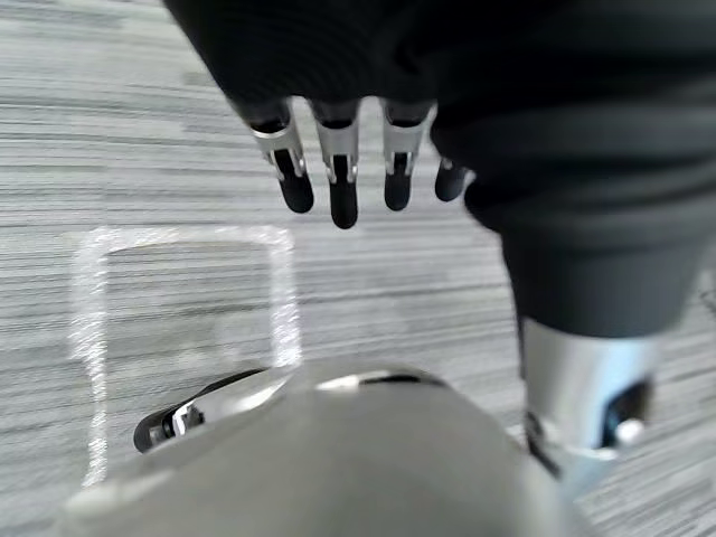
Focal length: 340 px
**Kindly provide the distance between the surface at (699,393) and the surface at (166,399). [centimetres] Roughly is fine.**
Around 128 cm.

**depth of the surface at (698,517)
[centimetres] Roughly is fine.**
Around 82 cm.

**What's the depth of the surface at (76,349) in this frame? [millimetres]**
Around 467 mm.

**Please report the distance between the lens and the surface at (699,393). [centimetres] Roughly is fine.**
Around 92 cm.

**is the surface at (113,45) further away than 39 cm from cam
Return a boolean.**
True

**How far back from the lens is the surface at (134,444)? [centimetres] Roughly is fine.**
Around 47 cm.

